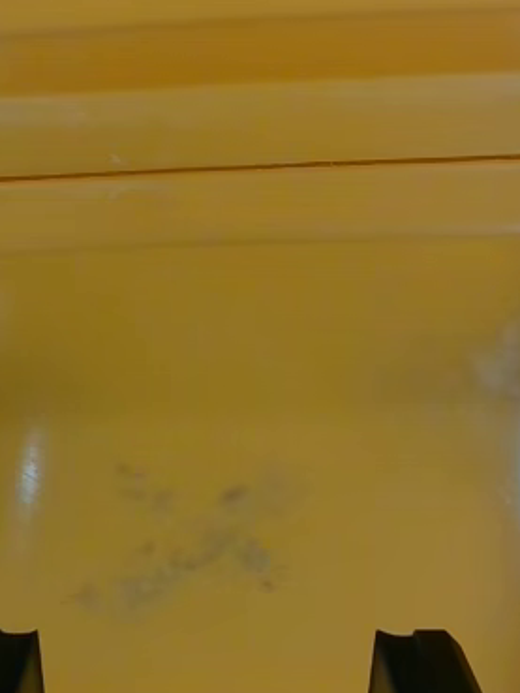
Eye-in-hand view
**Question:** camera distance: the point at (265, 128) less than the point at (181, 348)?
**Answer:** yes

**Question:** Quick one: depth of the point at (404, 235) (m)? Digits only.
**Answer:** 0.143

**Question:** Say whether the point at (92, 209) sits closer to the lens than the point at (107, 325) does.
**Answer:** yes

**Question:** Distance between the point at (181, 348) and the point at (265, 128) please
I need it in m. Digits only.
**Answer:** 0.107

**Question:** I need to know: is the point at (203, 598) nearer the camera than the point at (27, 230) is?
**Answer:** no

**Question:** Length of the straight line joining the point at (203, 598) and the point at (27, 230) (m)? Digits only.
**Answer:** 0.182

